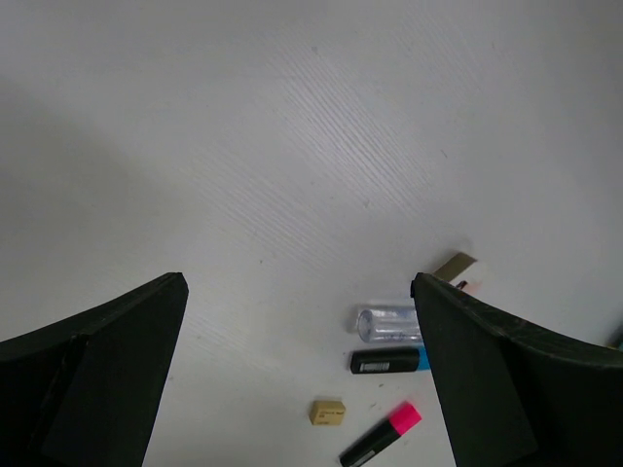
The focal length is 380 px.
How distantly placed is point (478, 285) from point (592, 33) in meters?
0.26

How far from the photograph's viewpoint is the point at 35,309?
27.3 centimetres

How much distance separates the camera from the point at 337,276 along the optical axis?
1.154 ft

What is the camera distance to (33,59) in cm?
22.7

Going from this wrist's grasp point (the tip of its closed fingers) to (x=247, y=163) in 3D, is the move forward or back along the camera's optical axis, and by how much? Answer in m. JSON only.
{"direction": "forward", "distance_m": 0.141}

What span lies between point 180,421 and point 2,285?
185mm

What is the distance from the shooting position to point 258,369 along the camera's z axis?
355 millimetres

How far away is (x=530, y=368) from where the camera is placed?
0.07m

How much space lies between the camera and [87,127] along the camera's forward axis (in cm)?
24.7

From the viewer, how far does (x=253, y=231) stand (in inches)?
12.19

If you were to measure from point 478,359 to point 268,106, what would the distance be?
0.24 metres

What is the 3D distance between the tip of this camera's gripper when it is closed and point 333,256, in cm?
19.5

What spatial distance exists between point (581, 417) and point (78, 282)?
306 mm

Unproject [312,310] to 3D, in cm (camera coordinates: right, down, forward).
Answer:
(-0.1, 6.7, 35.5)

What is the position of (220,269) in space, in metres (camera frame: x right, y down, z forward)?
(-0.076, 0.024, 0.311)

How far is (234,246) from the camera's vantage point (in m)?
0.31

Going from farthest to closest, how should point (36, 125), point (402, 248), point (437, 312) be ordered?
point (402, 248) → point (36, 125) → point (437, 312)

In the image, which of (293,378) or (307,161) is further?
(293,378)

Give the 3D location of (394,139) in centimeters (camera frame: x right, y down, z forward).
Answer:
(6.9, -8.5, 32.6)

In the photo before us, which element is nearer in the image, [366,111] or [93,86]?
[93,86]

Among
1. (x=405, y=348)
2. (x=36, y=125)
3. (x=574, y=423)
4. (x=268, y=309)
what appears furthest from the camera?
(x=405, y=348)

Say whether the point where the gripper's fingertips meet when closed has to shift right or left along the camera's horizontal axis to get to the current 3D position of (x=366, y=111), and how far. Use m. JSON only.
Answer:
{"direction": "right", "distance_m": 0.048}

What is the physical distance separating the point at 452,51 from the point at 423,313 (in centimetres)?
26.8

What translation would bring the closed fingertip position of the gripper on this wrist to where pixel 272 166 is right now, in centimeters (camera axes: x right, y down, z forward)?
(-2.7, -7.3, 14.8)

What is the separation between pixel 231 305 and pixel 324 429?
191mm

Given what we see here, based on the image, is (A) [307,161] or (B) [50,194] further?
(A) [307,161]

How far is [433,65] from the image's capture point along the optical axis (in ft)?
1.04
